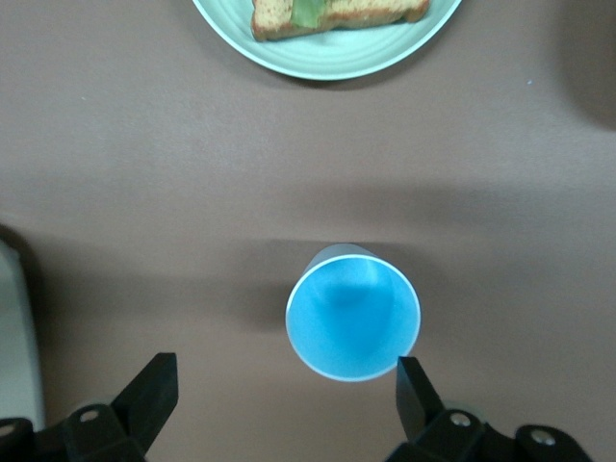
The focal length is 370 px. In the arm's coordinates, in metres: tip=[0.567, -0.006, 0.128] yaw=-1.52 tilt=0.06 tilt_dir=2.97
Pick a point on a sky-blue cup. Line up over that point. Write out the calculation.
Sky-blue cup: pixel (353, 317)
Going straight down, the gripper lands at: (295, 322)
Error right in the image ≈ 0.040 m
Error up in the image ≈ -0.019 m
Image right, in the arm's axes = (cos(yaw), sin(yaw)) = (cos(-1.52), sin(-1.52)) = (0.051, -0.999)
Image up, in the arm's axes = (-sin(yaw), cos(yaw)) = (0.999, 0.051)
Move = error right × image right + error up × image up = 0.040 × (0.051, -0.999) + (-0.019) × (0.999, 0.051) = (-0.017, -0.041) m
Goal = tip + move = (0.567, -0.006) + (-0.017, -0.041) = (0.550, -0.047) m
Length of the move = √((-0.017)² + (-0.041)²) = 0.044 m
Lined up before the move (within 0.02 m)? 0.044 ≥ 0.02, so no
